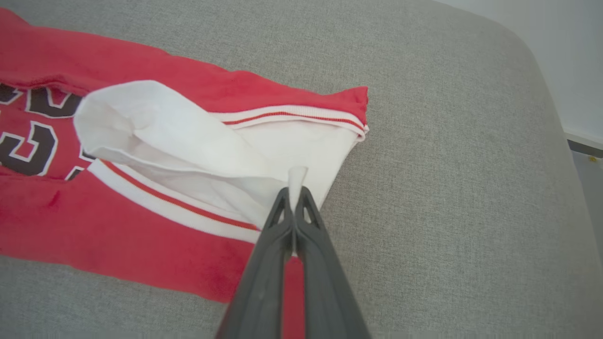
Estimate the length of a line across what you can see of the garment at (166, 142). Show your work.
Actual size ≈ 17.1 cm
Opposite edges: (137, 281), (185, 58)
Size in pixels = √((185 - 137)² + (281 - 58)²) = 228 px
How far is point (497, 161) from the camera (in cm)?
20.4
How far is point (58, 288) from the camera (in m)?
0.14
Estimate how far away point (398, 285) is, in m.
0.16
